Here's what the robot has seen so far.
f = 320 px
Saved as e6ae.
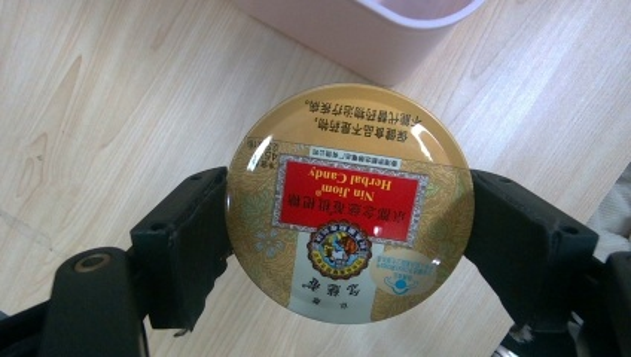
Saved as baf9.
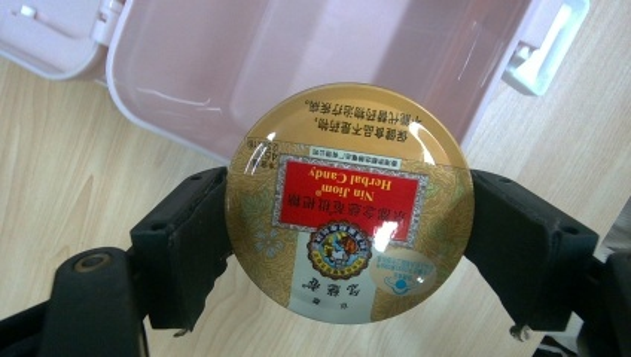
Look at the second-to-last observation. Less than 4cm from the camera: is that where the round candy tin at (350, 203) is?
No.
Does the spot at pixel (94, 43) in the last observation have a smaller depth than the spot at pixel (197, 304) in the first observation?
No.
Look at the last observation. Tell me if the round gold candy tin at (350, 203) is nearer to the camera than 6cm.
No.
